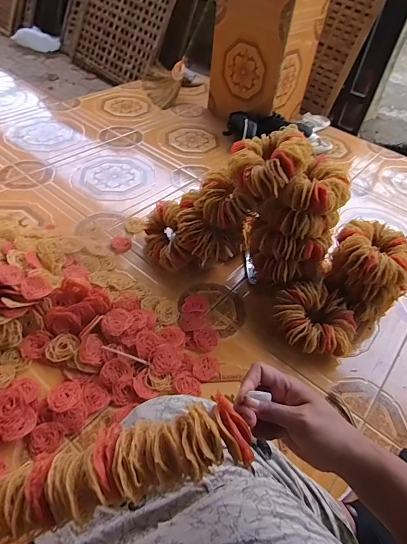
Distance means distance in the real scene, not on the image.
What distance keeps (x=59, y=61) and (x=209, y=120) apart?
4.446 ft

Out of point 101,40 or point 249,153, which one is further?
point 101,40

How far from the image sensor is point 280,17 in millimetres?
1227

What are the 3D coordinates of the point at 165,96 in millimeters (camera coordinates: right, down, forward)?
(-182, -844, 1680)

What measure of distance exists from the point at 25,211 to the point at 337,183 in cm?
86.7

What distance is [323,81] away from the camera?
5.515 ft

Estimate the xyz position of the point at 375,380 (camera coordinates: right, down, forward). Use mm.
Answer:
(373, 234, 745)

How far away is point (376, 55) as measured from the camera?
1630 millimetres

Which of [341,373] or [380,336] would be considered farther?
[380,336]

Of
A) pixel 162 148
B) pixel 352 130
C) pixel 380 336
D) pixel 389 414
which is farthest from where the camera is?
pixel 352 130

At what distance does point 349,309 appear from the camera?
814 mm

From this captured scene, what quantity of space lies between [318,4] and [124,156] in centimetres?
92.2

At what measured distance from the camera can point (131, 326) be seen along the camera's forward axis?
0.738 metres

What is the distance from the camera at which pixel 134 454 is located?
0.337 meters

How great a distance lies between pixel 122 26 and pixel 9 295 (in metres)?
1.902

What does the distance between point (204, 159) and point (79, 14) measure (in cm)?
163.6

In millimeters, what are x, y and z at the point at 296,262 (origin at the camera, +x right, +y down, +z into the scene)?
(213, -22, 793)

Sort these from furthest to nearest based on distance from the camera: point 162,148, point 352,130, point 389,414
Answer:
point 352,130, point 162,148, point 389,414

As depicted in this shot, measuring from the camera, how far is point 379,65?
165.8 centimetres

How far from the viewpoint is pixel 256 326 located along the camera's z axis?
0.825m

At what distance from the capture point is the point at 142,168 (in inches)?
49.68

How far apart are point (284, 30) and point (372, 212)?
2.384ft

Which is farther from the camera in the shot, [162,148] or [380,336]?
[162,148]
